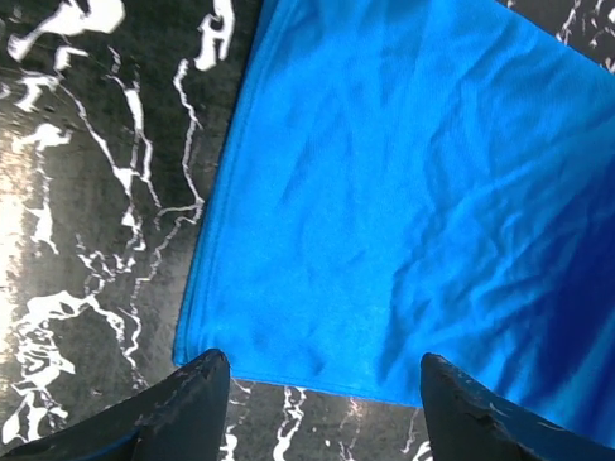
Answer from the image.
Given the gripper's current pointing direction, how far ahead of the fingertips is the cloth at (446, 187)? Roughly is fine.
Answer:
about 0.16 m
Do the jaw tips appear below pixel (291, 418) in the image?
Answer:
no
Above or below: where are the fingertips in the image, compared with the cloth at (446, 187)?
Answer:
below
